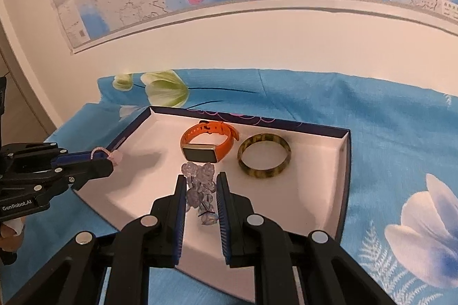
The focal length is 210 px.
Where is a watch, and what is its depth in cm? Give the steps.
Position in the image: (194, 152)
Opposite edges: (180, 140), (233, 143)
Size in pixels = √((233 - 180)² + (143 - 140)²) = 53 px
True size ≈ 6.8 cm
Distance from the camera = focal length × true size / size in pixels = 210 × 6.8 / 53 = 26.9 cm
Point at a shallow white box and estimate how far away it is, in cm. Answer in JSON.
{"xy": [305, 199], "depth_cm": 17.8}
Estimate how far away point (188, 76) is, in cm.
37.6
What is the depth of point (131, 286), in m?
0.047
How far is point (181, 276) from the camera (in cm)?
15.6
